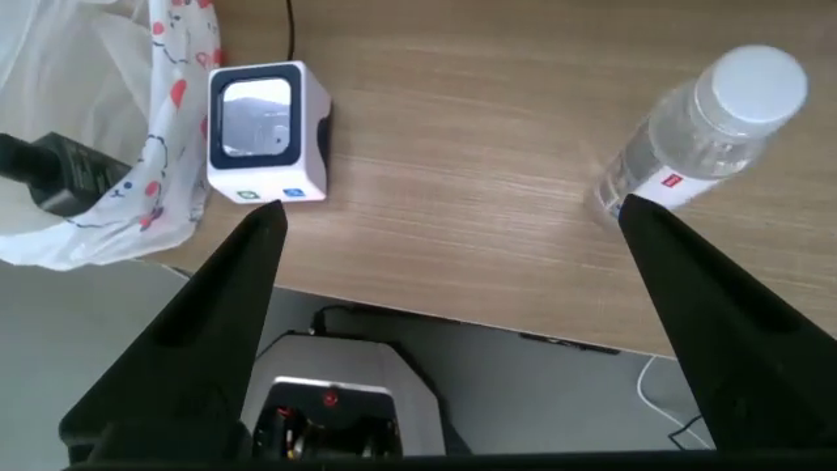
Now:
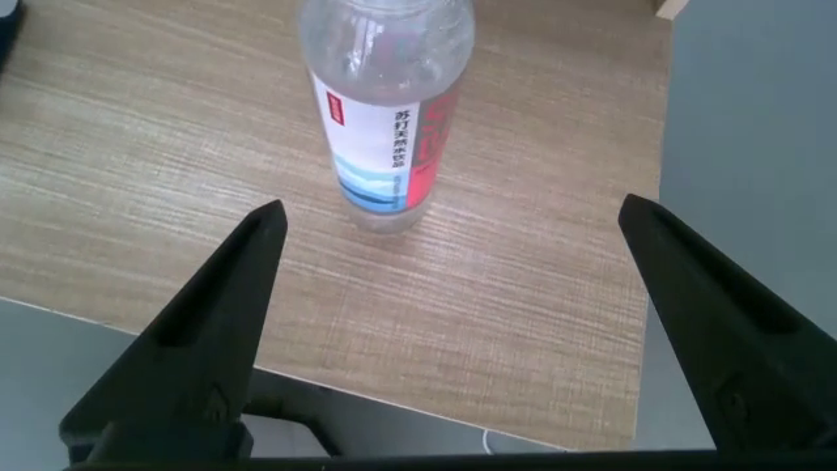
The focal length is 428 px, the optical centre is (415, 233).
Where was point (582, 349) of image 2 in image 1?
[802, 305]
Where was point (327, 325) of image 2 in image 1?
[599, 303]
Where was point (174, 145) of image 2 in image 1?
[455, 187]
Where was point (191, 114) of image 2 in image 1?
[460, 161]
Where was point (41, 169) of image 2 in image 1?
[372, 216]
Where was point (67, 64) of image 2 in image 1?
[364, 137]
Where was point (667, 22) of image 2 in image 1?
out of view
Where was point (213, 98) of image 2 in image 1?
[473, 147]
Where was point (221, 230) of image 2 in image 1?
[507, 244]
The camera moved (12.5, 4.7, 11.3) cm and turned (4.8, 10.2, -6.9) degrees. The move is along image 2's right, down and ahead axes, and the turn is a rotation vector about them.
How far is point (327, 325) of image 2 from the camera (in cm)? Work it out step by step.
Match in image 1: (599, 303)
Lens distortion: small
With the camera's turn undone = (599, 303) rotated by (-4.8, -10.2, 6.9) degrees = (506, 352)
Shift in x = 506 - 327 = 179 px
Pixels from centre = 506 - 415 = 91 px
Depth = (focal length * move right - pixels from centre * move ahead) / shift = (428 * 12.5 - 91 * 11.3) / 179 = (5350 - 1028.3) / 179 = 4321.7 / 179 = 24.1 cm
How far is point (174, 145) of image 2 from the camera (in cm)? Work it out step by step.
Match in image 1: (455, 187)
Lens distortion: small
With the camera's turn undone = (455, 187) rotated by (-4.8, -10.2, 6.9) degrees = (382, 224)
Shift in x = 382 - 174 = 208 px
Pixels from centre = 382 - 415 = -33 px
Depth = (focal length * move right - pixels from centre * move ahead) / shift = (428 * 12.5 - (-33) * 11.3) / 208 = (5350 - (-372.9)) / 208 = 5722.9 / 208 = 27.5 cm
